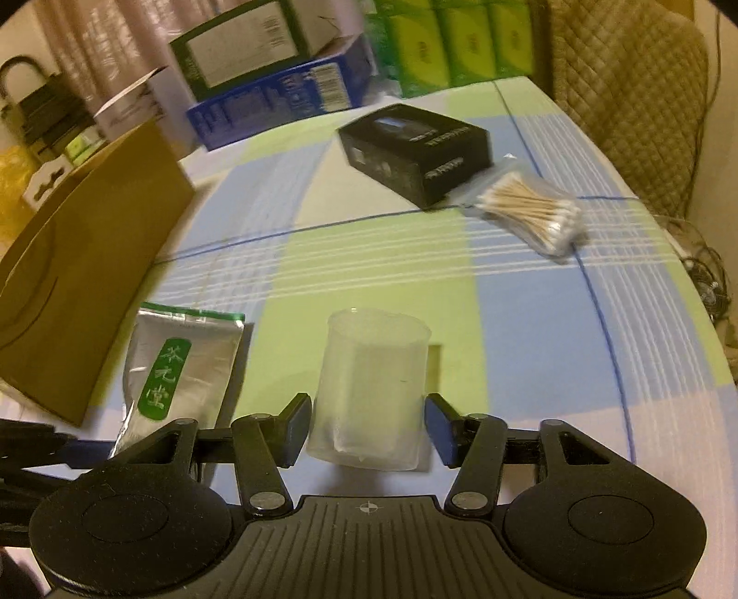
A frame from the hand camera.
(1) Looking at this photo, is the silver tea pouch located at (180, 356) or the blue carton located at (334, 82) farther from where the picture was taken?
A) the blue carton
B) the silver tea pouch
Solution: A) the blue carton
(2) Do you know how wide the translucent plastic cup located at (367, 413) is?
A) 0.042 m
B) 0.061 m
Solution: A) 0.042 m
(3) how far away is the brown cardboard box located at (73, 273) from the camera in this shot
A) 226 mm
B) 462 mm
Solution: A) 226 mm
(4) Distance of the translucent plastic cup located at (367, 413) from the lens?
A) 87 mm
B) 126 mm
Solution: B) 126 mm
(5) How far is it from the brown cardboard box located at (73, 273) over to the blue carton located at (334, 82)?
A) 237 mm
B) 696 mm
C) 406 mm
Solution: C) 406 mm
